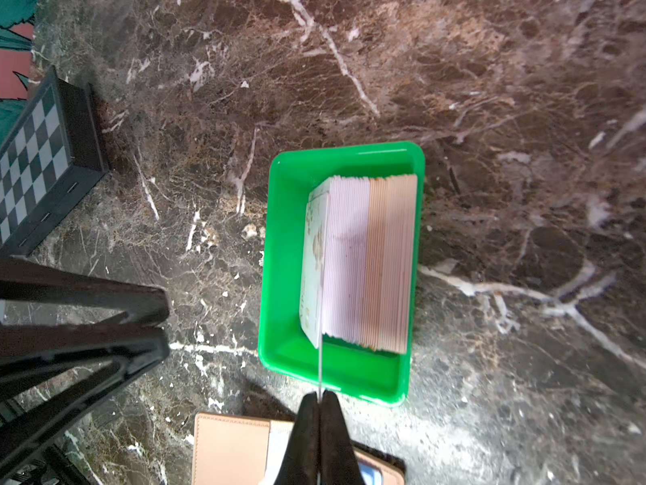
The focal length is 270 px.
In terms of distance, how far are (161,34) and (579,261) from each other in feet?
1.334

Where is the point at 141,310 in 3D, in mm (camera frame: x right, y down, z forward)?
(-76, 27, 111)

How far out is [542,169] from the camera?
15.3cm

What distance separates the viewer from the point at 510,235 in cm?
15.7

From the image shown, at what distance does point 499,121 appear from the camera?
162 mm

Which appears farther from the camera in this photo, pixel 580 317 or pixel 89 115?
pixel 89 115

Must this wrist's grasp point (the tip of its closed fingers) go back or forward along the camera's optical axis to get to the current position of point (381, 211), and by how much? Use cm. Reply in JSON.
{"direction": "forward", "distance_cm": 5.2}

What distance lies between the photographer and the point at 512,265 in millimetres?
156

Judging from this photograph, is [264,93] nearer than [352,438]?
No

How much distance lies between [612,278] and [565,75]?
10.2 centimetres

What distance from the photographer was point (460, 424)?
16.2 centimetres

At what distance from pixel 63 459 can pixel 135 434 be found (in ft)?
0.562

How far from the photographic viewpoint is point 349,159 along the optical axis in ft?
0.528

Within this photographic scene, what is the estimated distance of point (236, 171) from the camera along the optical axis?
0.799 ft

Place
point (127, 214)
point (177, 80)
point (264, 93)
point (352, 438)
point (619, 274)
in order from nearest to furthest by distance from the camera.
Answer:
1. point (619, 274)
2. point (352, 438)
3. point (264, 93)
4. point (177, 80)
5. point (127, 214)

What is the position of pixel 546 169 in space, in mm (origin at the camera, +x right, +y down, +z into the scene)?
(121, -37, 152)

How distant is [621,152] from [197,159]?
30.1 cm

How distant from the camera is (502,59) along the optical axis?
163 millimetres

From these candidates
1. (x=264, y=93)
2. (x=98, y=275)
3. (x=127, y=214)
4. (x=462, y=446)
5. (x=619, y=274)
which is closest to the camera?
(x=619, y=274)

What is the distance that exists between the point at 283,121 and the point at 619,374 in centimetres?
25.2

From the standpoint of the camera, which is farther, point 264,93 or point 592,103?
point 264,93

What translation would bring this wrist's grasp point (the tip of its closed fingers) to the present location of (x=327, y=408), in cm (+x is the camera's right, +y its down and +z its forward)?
(0.4, -0.7, -1.3)

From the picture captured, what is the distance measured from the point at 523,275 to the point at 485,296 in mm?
22

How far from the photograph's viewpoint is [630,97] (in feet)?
0.459

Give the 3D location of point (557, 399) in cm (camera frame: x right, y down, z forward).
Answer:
(12.5, 7.8, 14.4)

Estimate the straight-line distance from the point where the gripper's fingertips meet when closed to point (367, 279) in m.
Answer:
0.069

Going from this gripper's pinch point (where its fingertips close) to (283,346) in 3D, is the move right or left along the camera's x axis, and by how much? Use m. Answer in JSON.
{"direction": "left", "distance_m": 0.024}
